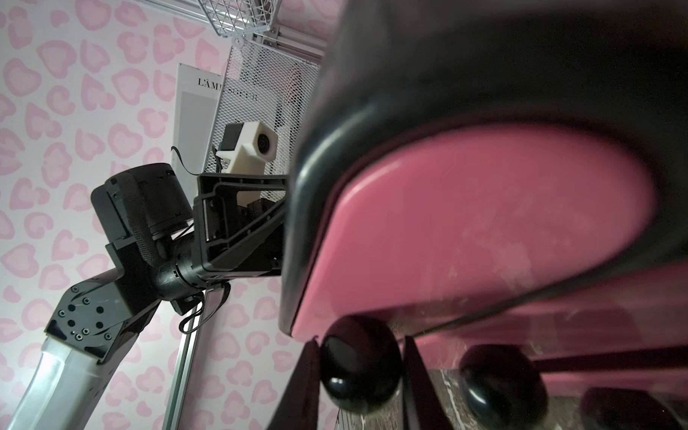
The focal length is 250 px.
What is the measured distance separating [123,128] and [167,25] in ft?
0.778

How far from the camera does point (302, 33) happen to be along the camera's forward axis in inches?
21.92

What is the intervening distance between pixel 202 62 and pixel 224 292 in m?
0.548

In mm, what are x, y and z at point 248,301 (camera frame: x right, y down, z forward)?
(-235, 197, 624)

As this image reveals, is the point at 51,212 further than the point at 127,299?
Yes

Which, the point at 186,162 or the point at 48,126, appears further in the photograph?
the point at 48,126

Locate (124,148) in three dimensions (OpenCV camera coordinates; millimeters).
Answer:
(-500, -141, 573)

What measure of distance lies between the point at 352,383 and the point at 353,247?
47 millimetres

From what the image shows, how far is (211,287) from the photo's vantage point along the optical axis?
23.6cm

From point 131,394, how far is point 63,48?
74.8cm

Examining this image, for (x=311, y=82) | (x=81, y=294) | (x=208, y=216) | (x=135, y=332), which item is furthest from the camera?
(x=311, y=82)

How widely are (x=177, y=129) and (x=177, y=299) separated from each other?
316 mm

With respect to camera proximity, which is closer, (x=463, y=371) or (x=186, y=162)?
(x=463, y=371)

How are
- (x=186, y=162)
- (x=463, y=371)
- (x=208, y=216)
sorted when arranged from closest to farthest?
(x=463, y=371)
(x=208, y=216)
(x=186, y=162)

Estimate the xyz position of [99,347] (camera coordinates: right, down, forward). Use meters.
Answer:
(-0.225, 0.113, 0.233)

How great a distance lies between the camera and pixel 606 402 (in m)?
0.112

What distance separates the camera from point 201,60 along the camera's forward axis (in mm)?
573

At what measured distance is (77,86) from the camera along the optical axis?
1.813 feet

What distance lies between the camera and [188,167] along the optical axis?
457 millimetres

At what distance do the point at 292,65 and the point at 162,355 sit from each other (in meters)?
0.687

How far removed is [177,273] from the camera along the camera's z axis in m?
0.232

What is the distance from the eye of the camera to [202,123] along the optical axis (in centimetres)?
45.6

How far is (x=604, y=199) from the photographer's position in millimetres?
40
